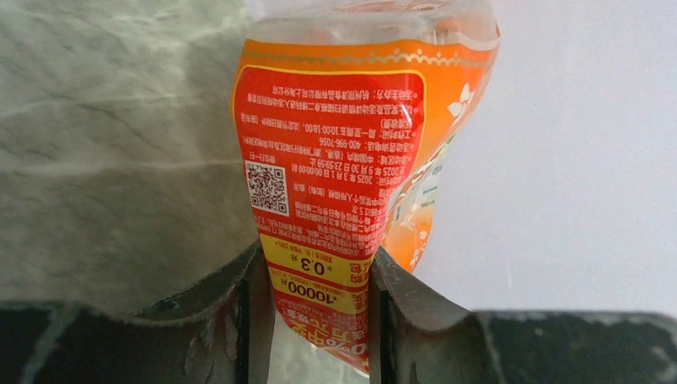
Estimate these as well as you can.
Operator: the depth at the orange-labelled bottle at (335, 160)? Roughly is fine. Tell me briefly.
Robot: From the viewpoint of this photo, the orange-labelled bottle at (335, 160) is 0.09m away.
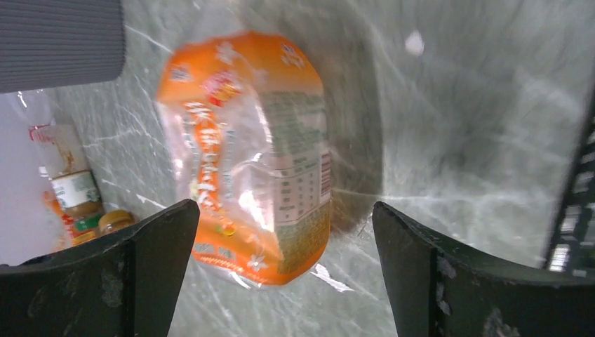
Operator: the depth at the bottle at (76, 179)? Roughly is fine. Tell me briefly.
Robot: From the viewpoint of this photo, the bottle at (76, 179) is 0.47m away.
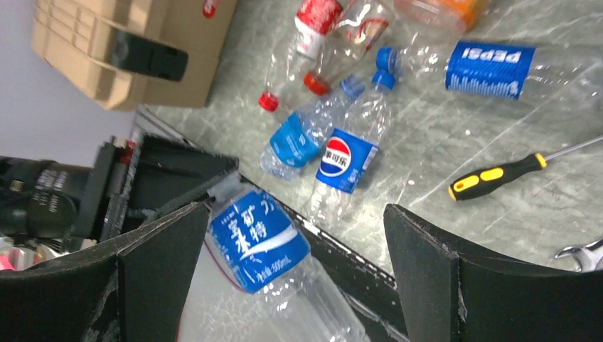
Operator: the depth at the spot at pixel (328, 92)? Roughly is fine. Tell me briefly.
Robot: From the viewpoint of this photo, the spot at pixel (328, 92) is 0.46m away.
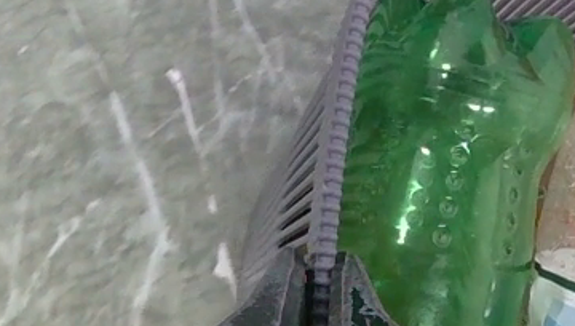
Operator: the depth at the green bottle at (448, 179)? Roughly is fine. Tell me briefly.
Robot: From the viewpoint of this photo, the green bottle at (448, 179) is 0.17m away.
